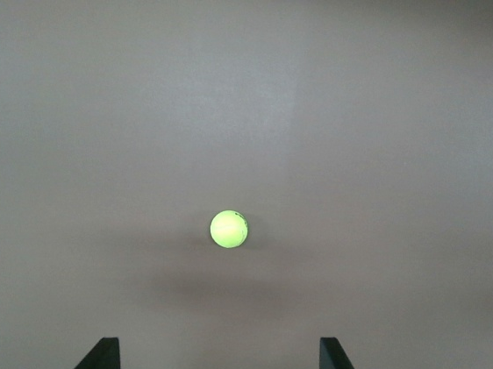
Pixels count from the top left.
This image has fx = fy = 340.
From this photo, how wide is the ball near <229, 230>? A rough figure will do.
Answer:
7cm.
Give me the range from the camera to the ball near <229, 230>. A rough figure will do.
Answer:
59cm.
